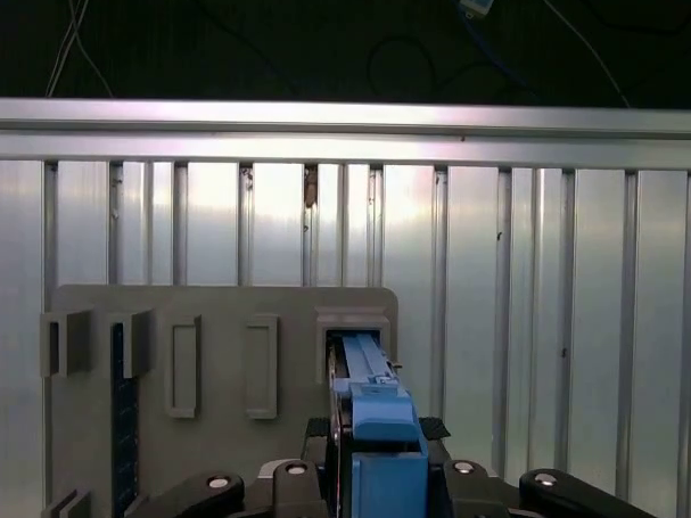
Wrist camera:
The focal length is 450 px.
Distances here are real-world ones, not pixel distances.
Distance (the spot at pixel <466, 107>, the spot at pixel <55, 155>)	0.256 m.
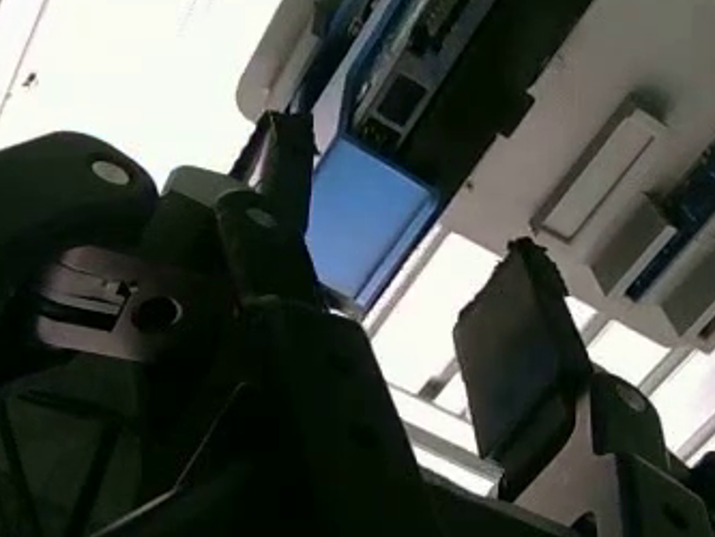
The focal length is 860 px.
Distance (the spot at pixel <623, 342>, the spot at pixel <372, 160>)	0.244 m.
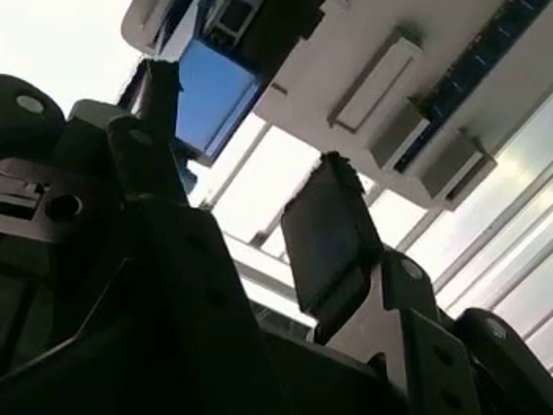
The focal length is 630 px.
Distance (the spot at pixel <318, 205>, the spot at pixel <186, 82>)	0.048 m.
